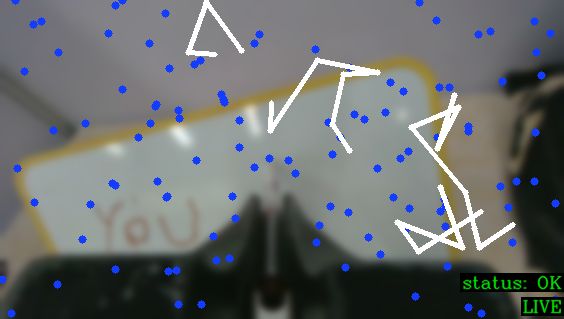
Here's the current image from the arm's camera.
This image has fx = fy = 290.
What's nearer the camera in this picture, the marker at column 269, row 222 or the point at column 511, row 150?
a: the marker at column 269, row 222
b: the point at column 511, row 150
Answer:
a
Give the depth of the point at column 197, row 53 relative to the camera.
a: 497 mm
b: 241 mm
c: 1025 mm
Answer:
a
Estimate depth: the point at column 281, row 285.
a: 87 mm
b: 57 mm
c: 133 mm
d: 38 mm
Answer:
a
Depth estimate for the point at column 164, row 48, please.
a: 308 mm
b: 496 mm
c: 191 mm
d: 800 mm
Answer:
b
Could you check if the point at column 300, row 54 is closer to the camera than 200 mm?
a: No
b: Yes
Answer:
a
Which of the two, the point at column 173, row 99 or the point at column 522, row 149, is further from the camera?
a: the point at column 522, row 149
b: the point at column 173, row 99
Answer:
b
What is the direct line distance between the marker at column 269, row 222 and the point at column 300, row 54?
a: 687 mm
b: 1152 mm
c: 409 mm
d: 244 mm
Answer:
c
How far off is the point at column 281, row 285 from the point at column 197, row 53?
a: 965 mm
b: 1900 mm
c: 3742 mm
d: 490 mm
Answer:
d
